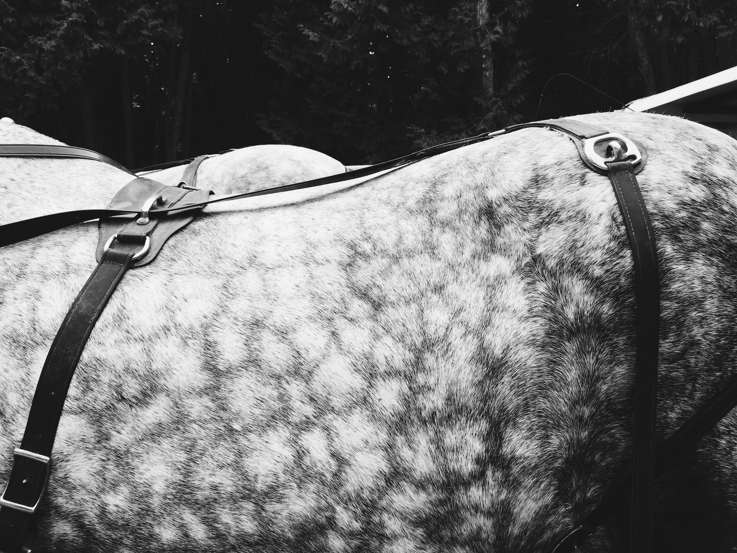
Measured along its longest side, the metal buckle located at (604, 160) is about 0.1 meters.
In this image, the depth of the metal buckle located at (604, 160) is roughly 1.2 meters.
